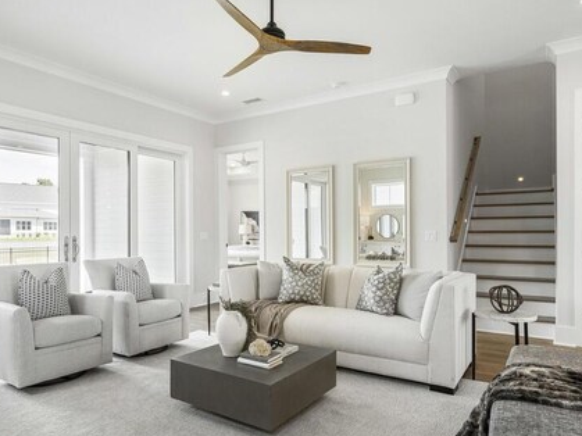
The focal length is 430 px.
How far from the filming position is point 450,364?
2.98 metres

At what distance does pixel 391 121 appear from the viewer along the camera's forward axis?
533 centimetres

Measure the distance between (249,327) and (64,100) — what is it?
3.58m

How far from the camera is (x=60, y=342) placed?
3.15m

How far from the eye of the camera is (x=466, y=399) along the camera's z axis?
2909mm

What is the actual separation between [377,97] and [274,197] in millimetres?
1921

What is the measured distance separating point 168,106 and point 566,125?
475 centimetres

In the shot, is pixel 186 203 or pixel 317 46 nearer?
pixel 317 46

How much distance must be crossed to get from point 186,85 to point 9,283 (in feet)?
10.1

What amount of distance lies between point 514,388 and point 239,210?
408 inches

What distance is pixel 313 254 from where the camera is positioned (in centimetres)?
586

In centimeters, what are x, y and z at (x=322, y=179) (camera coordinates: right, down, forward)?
(42, -50, 579)

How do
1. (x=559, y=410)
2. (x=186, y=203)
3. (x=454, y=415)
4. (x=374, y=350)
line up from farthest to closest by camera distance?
(x=186, y=203) → (x=374, y=350) → (x=454, y=415) → (x=559, y=410)

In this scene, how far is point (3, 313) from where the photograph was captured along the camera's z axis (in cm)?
304

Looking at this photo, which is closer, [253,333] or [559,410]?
[559,410]

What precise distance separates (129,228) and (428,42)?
4.05m

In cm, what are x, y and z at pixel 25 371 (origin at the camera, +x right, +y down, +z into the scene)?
(-189, 109, 294)

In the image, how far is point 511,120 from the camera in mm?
7939

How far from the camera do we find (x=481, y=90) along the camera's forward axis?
722 centimetres

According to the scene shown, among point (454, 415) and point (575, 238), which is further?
point (575, 238)

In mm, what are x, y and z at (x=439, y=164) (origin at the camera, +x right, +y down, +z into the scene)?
(1697, -605, 5000)

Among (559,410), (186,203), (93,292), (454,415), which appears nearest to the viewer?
(559,410)

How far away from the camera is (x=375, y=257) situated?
5.35 m
